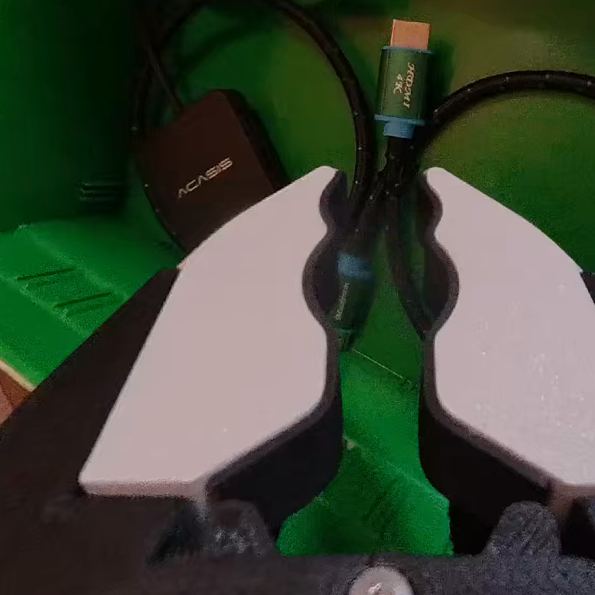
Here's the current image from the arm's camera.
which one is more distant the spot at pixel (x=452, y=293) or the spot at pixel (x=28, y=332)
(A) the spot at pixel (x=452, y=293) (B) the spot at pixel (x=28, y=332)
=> B
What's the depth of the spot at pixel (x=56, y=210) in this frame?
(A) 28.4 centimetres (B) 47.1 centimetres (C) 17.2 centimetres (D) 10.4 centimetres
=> A
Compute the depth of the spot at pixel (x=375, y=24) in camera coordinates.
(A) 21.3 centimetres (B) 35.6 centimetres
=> A
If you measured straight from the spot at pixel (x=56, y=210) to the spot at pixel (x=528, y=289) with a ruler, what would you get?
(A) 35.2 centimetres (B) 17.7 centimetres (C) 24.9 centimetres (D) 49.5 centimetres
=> C
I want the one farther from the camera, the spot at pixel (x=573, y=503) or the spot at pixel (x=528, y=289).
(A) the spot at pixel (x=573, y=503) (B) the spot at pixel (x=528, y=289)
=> B
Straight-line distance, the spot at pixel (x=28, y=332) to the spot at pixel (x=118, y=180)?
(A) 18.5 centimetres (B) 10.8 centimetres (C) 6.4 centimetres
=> B
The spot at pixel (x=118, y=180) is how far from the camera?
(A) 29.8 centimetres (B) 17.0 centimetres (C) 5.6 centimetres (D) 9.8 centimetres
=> A
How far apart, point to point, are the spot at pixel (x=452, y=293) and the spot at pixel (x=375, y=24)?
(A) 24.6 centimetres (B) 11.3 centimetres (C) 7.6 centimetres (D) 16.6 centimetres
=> D
